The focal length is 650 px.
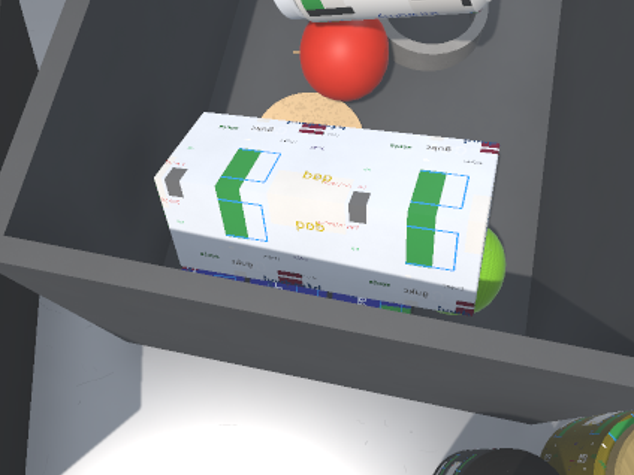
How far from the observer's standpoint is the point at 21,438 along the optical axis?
1.441 ft

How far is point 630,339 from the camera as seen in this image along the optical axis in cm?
29.0

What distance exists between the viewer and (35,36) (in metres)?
0.57

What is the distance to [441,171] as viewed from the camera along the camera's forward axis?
13.99 inches

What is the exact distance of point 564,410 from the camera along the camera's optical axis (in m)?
0.35

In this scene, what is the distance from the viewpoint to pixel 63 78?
0.30 m

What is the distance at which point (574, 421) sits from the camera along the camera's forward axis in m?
0.43

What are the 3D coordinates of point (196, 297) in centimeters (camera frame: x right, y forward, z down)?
(-4.9, 26.5, 2.5)

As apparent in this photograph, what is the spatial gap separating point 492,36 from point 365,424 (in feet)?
1.12

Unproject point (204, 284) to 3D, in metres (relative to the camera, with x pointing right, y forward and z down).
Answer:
(-0.047, 0.267, 0.020)

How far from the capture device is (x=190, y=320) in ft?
1.04
